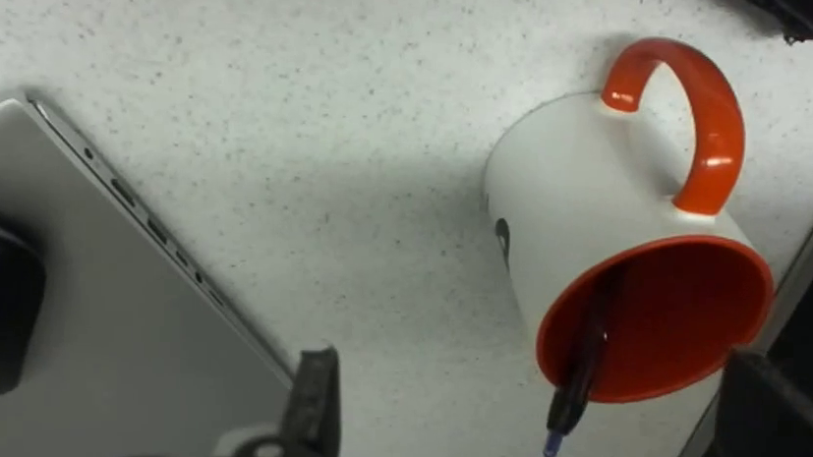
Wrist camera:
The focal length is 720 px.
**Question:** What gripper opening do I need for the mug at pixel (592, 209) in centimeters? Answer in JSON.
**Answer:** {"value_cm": 8.1}

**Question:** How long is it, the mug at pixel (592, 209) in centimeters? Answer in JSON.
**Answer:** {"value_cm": 12.2}

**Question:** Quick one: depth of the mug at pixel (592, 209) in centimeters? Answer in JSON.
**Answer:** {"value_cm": 24.7}

